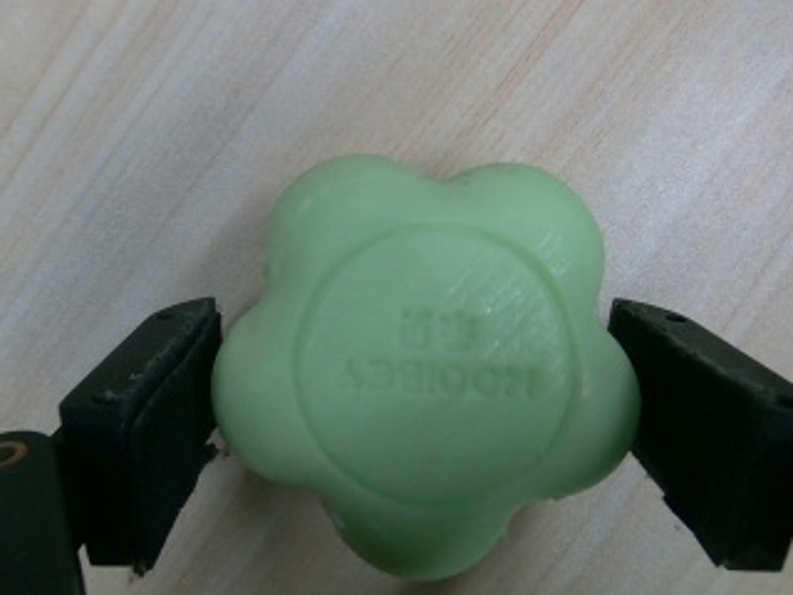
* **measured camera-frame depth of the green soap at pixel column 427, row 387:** 6.8 centimeters
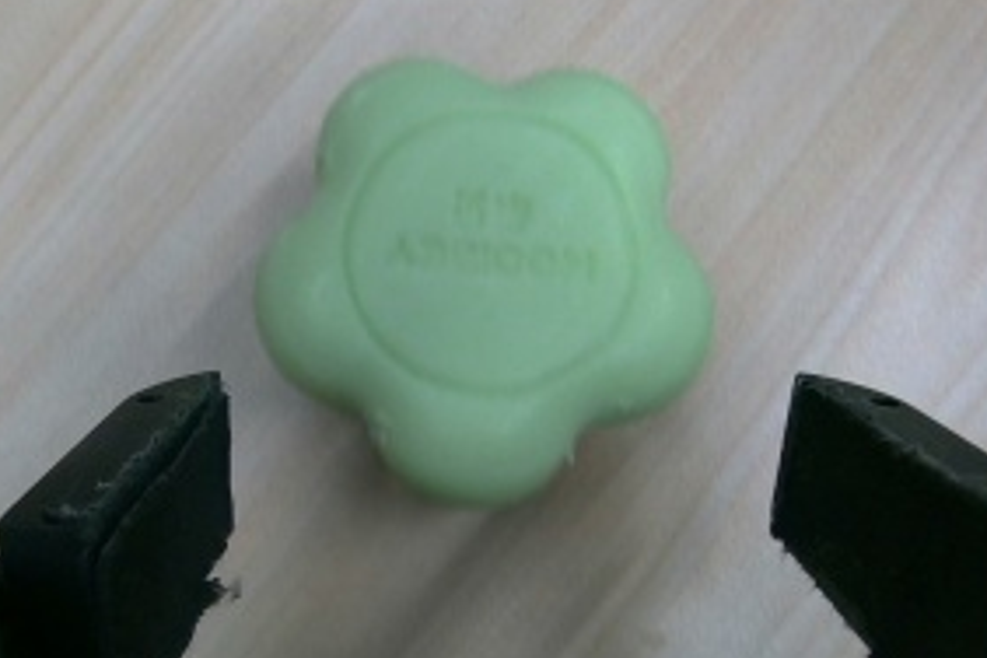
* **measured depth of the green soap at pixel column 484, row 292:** 9.8 centimeters
